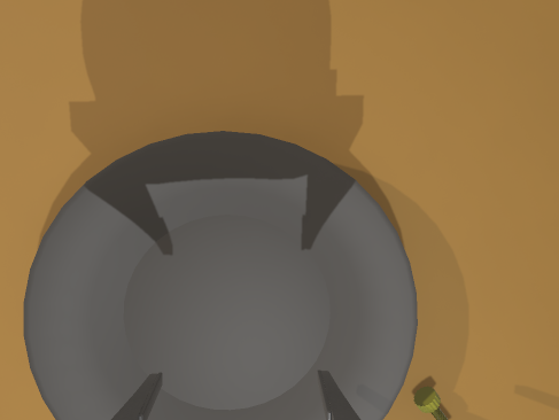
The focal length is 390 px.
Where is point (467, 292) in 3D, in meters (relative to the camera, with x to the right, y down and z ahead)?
(0.113, 0.049, 0.235)

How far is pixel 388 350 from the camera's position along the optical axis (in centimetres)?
21.7

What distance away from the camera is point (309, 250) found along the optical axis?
21.9 centimetres

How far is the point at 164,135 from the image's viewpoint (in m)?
0.207

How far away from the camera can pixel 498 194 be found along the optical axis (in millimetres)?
227

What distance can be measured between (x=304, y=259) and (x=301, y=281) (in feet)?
0.042

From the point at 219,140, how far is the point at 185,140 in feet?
0.054

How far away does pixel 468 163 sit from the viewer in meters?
0.223

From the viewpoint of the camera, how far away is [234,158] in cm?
19.5

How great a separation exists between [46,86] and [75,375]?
6.05 inches

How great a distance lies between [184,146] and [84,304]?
10.2cm

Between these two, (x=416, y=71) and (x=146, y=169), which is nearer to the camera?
(x=146, y=169)

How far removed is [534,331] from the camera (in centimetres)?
24.2

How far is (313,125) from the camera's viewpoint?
0.698 ft

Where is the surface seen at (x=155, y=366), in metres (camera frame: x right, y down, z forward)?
(-0.071, 0.090, 0.222)
